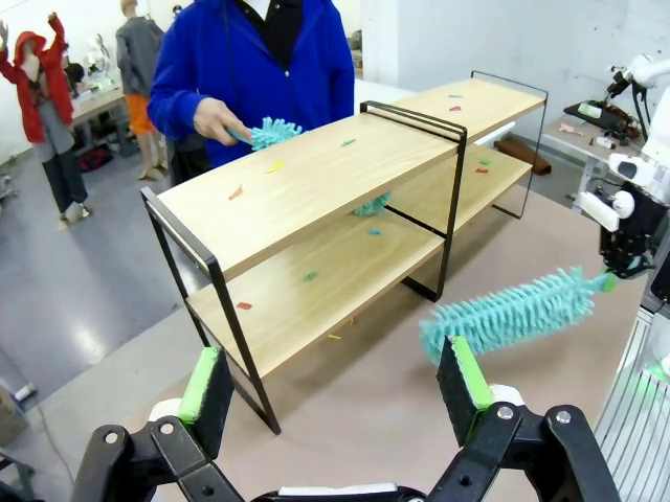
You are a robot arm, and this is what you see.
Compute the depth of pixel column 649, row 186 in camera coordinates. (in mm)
395 millimetres, roughly.
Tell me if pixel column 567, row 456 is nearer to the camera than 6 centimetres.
no
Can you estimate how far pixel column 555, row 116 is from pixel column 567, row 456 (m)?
I get 3.551 metres.
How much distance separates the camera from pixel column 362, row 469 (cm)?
Looks like 50.2 centimetres.
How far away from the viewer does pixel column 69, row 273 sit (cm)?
I'd estimate 221.3 centimetres.
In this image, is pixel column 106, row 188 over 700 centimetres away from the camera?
no
